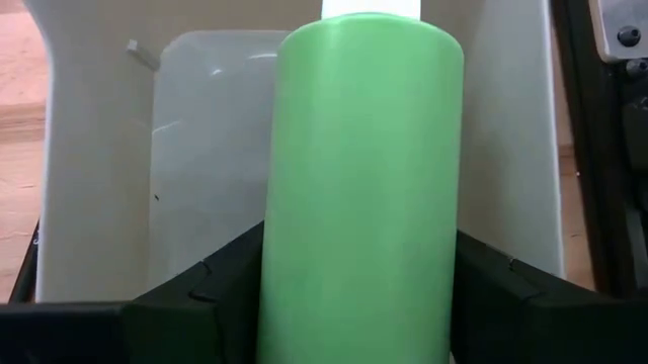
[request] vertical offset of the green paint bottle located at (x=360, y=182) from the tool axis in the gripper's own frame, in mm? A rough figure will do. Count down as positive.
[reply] -31
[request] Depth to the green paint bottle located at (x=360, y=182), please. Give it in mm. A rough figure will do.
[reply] 70
